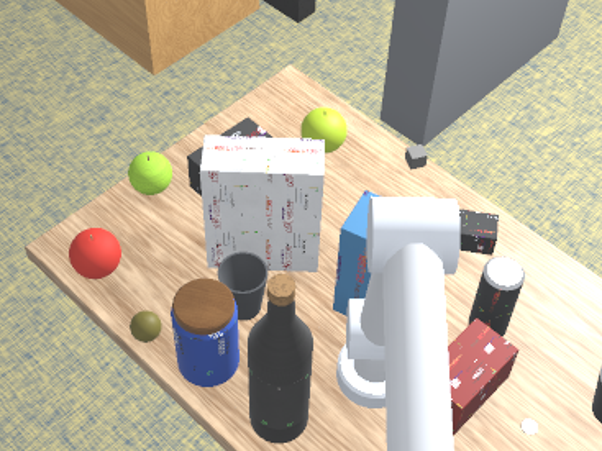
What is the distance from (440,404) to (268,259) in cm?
59.6

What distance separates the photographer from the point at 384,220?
2.977 ft

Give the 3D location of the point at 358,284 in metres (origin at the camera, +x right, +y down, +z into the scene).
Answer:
(0.076, 0.078, 1.308)

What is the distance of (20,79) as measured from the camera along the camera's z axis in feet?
8.502

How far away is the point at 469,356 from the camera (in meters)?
1.264

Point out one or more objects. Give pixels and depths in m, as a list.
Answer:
- box [263, 199]: 1.295 m
- bottle [279, 366]: 1.111 m
- jar [205, 332]: 1.198 m

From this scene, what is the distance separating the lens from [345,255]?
1.273m

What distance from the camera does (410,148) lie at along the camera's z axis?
154.2 centimetres

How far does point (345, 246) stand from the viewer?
1.260m

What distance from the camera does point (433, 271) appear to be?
899 millimetres

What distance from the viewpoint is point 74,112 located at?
2.523 metres

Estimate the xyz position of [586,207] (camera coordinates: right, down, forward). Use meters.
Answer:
(0.685, -0.044, 2.375)
